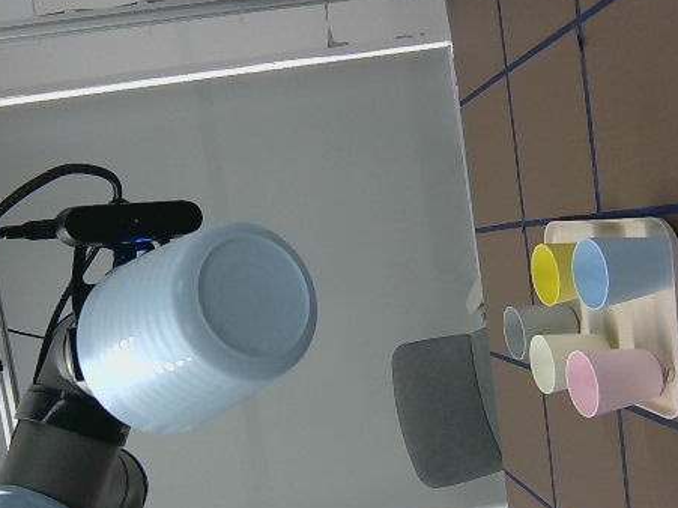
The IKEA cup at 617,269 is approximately 6.5 centimetres in width.
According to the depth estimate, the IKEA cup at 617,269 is 70.5 centimetres from the camera.
